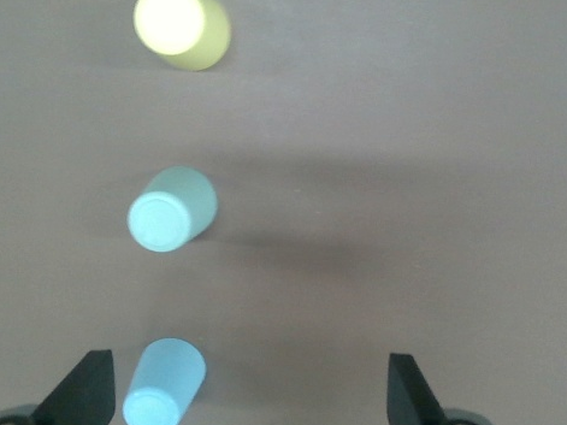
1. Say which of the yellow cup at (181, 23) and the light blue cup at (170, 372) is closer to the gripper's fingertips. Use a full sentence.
Out of the yellow cup at (181, 23) and the light blue cup at (170, 372), the TCP is closer to the yellow cup.
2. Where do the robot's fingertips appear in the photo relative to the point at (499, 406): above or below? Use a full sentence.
The robot's fingertips appear above the point at (499, 406) in the photo.
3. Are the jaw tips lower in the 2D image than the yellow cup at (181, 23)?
Yes.
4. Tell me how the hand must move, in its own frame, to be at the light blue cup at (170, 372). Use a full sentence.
The fingertips will meet the light blue cup at (170, 372) after a gripper-frame move of 10.7 cm left, 16.0 cm down and 30.1 cm forward.
